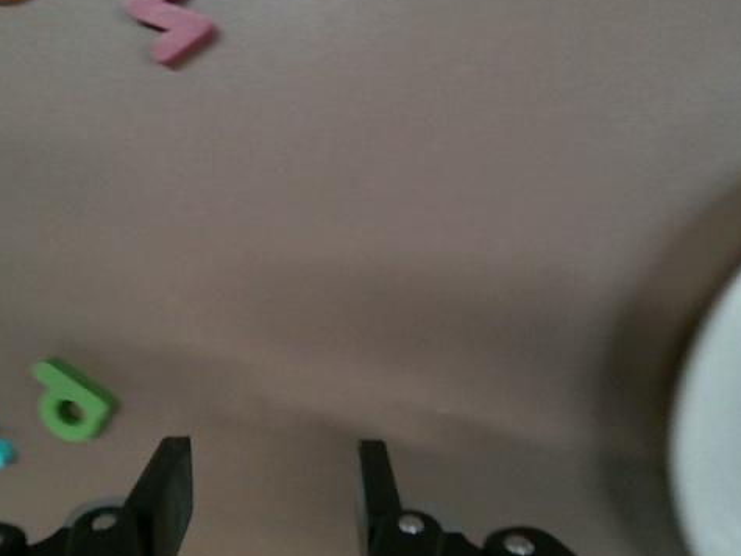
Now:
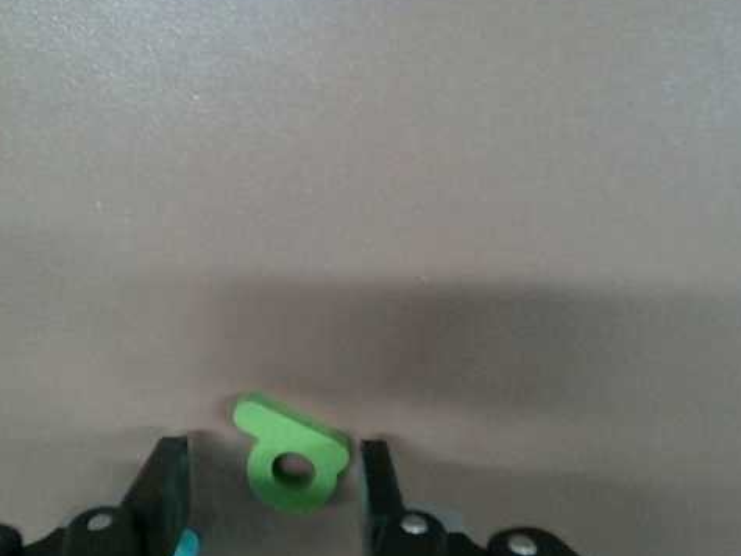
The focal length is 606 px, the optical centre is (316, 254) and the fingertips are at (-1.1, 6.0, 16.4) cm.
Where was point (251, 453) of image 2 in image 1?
[43, 399]
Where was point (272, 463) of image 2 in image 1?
[58, 408]
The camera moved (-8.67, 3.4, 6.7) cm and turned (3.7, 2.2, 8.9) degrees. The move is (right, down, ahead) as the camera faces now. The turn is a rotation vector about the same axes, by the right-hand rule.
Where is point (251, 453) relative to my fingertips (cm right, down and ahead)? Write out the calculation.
In image 1: (43, 399)
Lens distortion: small
Corrected for the turn = (43, 399) rotated by (-3.7, -2.2, -8.9) degrees = (39, 488)
Shift in x = 39 - 251 = -212 px
Pixels from centre = 39 - 316 = -277 px
Depth = (focal length × move right - pixels from centre × move ahead) / shift = (606 × (-8.67) - (-277) × 6.7) / (-212) = (-5254.02 - (-1855.9)) / (-212) = -3398.12 / (-212) = 16.0 cm
Right of the camera = (x - centre x) × depth / focal length = (251 - 316) × 16.0 / 606 = -1.7 cm
Down from the camera = (y - centre y) × depth / focal length = (453 - 254) × 16.0 / 606 = 5.3 cm
From the fingertips = (right, down, depth) - fingertips = (-1.7, 5.3, 16.0) - (-1.1, 6.0, 16.4) = (-0.6, -0.7, -0.4) cm
Between the fingers? yes
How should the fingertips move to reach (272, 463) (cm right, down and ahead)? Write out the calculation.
In image 1: (58, 408)
Lens distortion: small
Corrected for the turn = (58, 408) rotated by (-3.7, -2.2, -8.9) degrees = (56, 495)
Shift in x = 56 - 272 = -216 px
Pixels from centre = 56 - 316 = -260 px
Depth = (focal length × move right - pixels from centre × move ahead) / shift = (606 × (-8.67) - (-260) × 6.7) / (-216) = (-5254.02 - (-1742)) / (-216) = -3512.02 / (-216) = 16.3 cm
Right of the camera = (x - centre x) × depth / focal length = (272 - 316) × 16.3 / 606 = -1.2 cm
Down from the camera = (y - centre y) × depth / focal length = (463 - 254) × 16.3 / 606 = 5.6 cm
From the fingertips = (right, down, depth) - fingertips = (-1.2, 5.6, 16.3) - (-1.1, 6.0, 16.4) = (-0.1, -0.4, -0.1) cm
Between the fingers? yes
